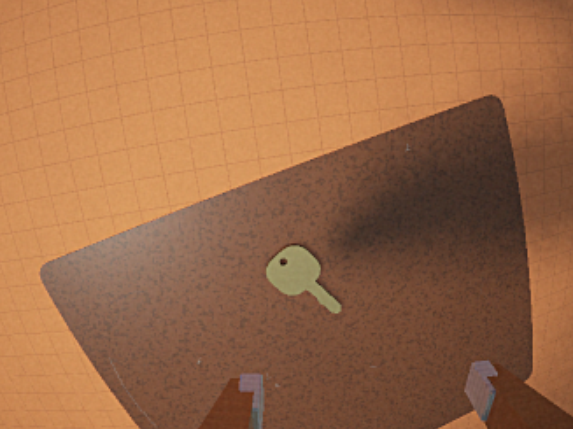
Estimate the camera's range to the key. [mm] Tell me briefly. Somewhere near 196 millimetres.
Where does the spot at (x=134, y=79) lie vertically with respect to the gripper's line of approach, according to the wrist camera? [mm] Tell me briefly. You need 93 millimetres up.
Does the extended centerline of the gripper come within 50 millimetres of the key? Yes.
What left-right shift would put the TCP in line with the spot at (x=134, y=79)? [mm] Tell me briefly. About 94 millimetres to the left.
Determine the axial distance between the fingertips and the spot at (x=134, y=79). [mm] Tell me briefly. Approximately 79 millimetres.
